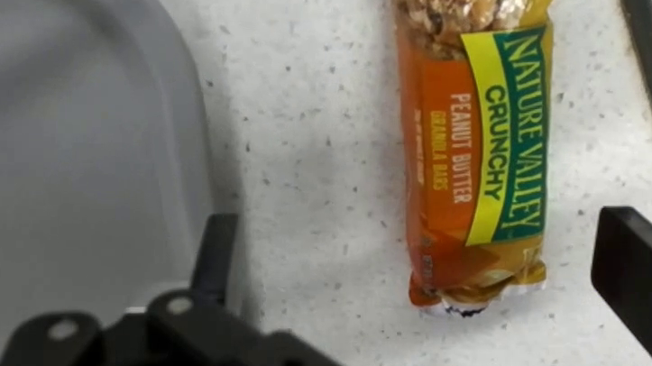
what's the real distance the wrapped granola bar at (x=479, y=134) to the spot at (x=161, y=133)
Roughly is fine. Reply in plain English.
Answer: The distance separating the wrapped granola bar at (x=479, y=134) and the spot at (x=161, y=133) is roughly 96mm.
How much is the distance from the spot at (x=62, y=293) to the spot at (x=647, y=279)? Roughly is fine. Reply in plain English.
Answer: The distance from the spot at (x=62, y=293) to the spot at (x=647, y=279) is 185mm.
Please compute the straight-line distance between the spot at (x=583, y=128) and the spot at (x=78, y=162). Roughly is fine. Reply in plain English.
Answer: The straight-line distance between the spot at (x=583, y=128) and the spot at (x=78, y=162) is 161mm.
